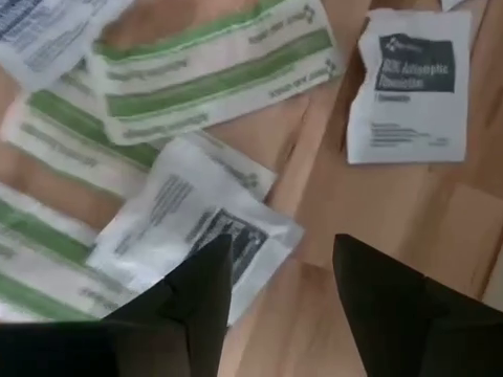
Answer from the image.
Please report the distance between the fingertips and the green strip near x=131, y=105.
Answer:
The gap is 6.7 cm.
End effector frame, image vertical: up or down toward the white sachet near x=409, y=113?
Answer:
Needs to go up.
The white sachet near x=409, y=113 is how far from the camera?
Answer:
Approximately 12.6 cm.
